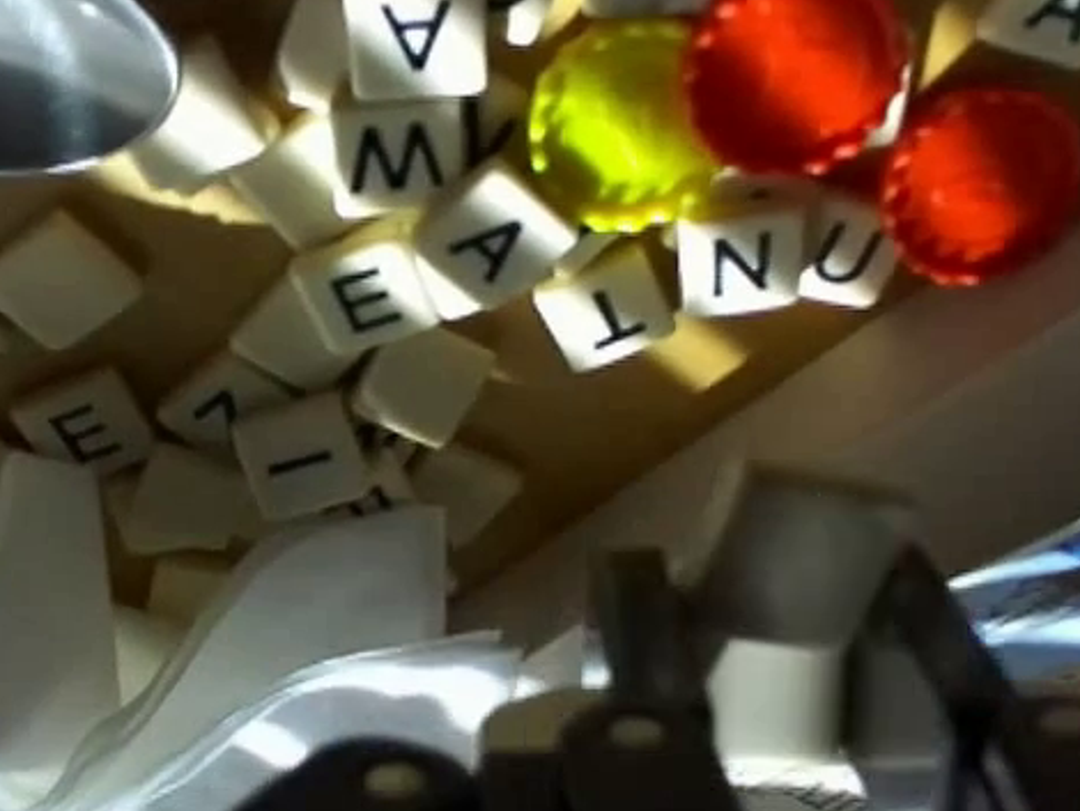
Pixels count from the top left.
distance camera the small white block at pixel (58,283)
Use cm.
approximately 25.4 centimeters
What's the actual width across the small white block at pixel (58,283)? Use cm.
approximately 1.9 centimeters
